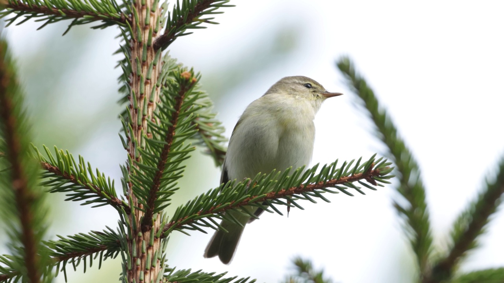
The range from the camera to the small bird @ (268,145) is 31cm.
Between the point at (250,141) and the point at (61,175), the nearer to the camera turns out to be the point at (61,175).
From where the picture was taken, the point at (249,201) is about 20cm away.
